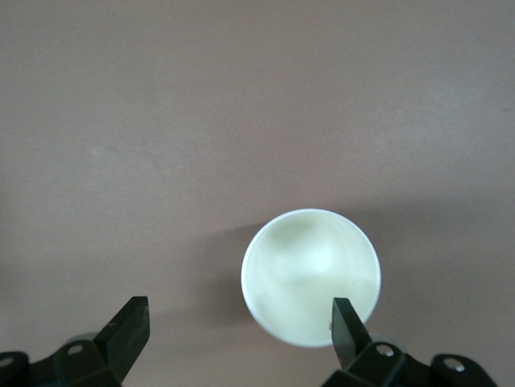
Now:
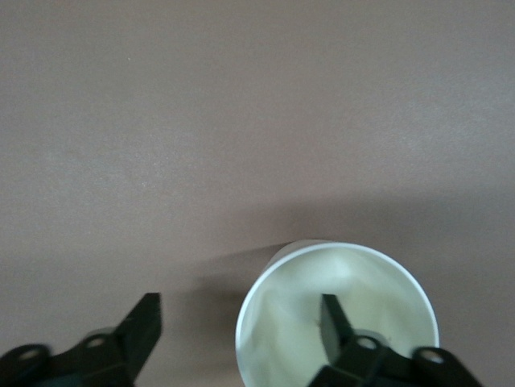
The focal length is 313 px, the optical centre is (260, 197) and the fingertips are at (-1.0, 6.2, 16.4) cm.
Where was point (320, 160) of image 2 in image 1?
[308, 154]
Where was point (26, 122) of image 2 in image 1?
[75, 124]
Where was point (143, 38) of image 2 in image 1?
[167, 57]
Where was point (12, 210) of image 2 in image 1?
[65, 193]
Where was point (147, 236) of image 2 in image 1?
[171, 214]
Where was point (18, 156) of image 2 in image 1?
[70, 151]
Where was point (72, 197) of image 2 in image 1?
[111, 183]
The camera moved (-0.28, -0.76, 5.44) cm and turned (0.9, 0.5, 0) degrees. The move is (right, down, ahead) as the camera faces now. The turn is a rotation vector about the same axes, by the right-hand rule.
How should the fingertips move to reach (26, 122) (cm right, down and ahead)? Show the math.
Match in image 1: (75, 124)
Lens distortion: small
With the camera's turn undone = (75, 124) rotated by (-0.9, -0.5, 0) degrees = (72, 129)
Disparity in x = 72 - 26 = 46 px
Pixels from centre = 72 - 260 = -188 px
Depth = (focal length * move right - pixels from centre * move ahead) / disparity = (313 * (-0.28) - (-188) * 5.44) / 46 = (-87.64 - (-1022.72)) / 46 = 935.08 / 46 = 20.3 cm
Right of the camera ~ -15.4 cm
Down from the camera ~ -4.9 cm
From the fingertips = (right, down, depth) - fingertips = (-15.4, -4.9, 20.3) - (-1.0, 6.2, 16.4) = (-14.4, -11.1, 3.9) cm
Between the fingers? no
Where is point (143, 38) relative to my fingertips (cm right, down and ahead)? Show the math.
Match in image 1: (167, 57)
Lens distortion: small
With the camera's turn undone = (167, 57) rotated by (-0.9, -0.5, 0) degrees = (165, 63)
Disparity in y = 63 - 38 = 25 px
Pixels from centre = 63 - 197 = -134 px
Depth = (focal length * move down - pixels from centre * move ahead) / disparity = (313 * (-0.76) - (-134) * 5.44) / 25 = (-237.88 - (-728.96)) / 25 = 491.08 / 25 = 19.6 cm
Right of the camera = (x - centre x) * depth / focal length = (143 - 260) * 19.6 / 313 = -7.3 cm
Down from the camera = (y - centre y) * depth / focal length = (38 - 197) * 19.6 / 313 = -10.0 cm
From the fingertips = (right, down, depth) - fingertips = (-7.3, -10.0, 19.6) - (-1.0, 6.2, 16.4) = (-6.3, -16.2, 3.2) cm
Between the fingers? no
